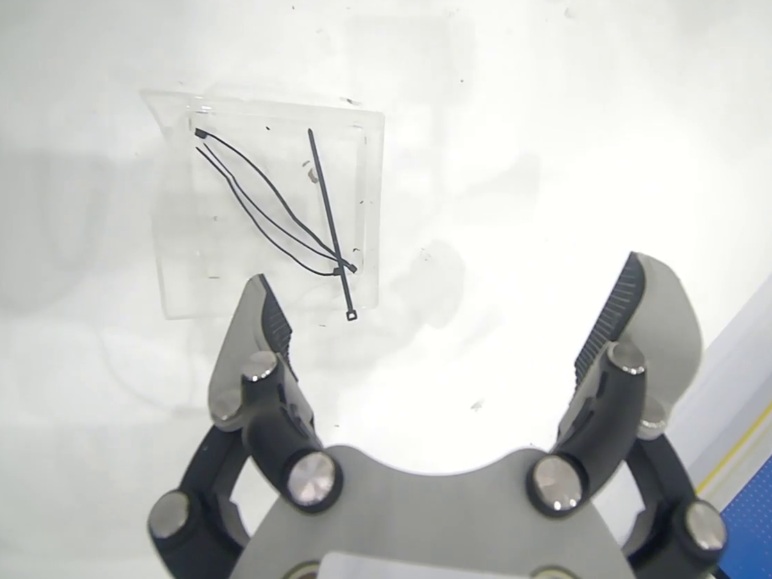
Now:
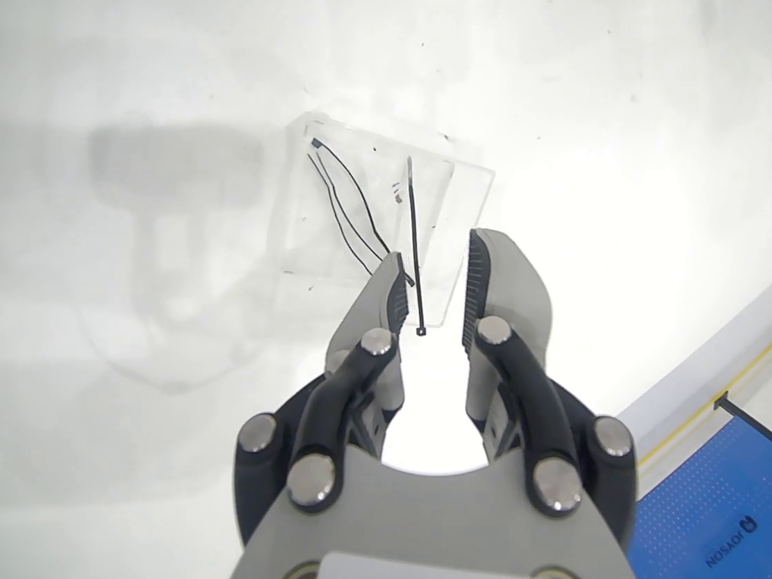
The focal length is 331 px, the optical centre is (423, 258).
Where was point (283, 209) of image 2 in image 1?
[188, 212]
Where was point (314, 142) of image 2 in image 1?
[198, 133]
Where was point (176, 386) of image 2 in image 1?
[132, 417]
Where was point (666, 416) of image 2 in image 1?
[756, 390]
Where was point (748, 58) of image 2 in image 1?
out of view
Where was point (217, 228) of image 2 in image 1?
[127, 243]
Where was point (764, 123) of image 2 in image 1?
[752, 16]
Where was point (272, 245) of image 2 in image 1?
[187, 252]
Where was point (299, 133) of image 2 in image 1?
[184, 128]
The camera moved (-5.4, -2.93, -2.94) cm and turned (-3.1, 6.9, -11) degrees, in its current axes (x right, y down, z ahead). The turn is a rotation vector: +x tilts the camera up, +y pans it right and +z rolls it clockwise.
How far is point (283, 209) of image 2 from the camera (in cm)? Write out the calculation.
In image 1: (188, 212)
Lens distortion: too large to triangulate
Depth by eye ~ 16.9 cm
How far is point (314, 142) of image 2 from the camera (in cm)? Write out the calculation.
In image 1: (198, 133)
Lens distortion: too large to triangulate
Depth by eye ~ 16.2 cm
